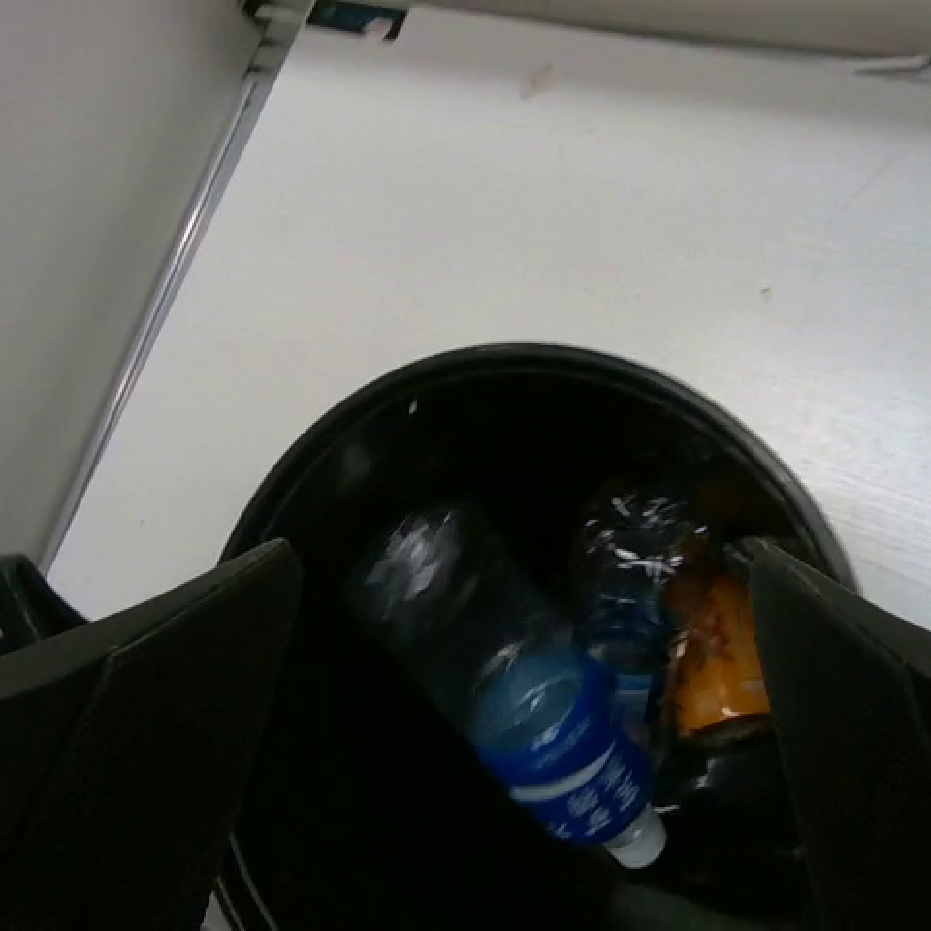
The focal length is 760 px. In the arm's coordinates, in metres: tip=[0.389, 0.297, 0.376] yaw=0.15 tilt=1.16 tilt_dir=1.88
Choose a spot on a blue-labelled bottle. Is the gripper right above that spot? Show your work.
Blue-labelled bottle: at (439, 590)
Where the gripper would land: (718, 628)
Offset right in the image: about -0.104 m
Offset up in the image: about 0.013 m
Image right, in the arm's axes = (cos(yaw), sin(yaw)) = (cos(0.15), sin(0.15)) = (0.989, 0.149)
Image up, in the arm's axes = (-sin(yaw), cos(yaw)) = (-0.149, 0.989)
Move = offset right * image right + offset up * image up = -0.104 * (0.989, 0.149) + 0.013 * (-0.149, 0.989) = (-0.105, -0.003) m
Target = tip + move = (0.389, 0.297) + (-0.105, -0.003) = (0.284, 0.294) m
Length of the move = sqrt((-0.105)^2 + (-0.003)^2) = 0.105 m
Lined up (within 0.02 m)? 0.105 >= 0.02, so no
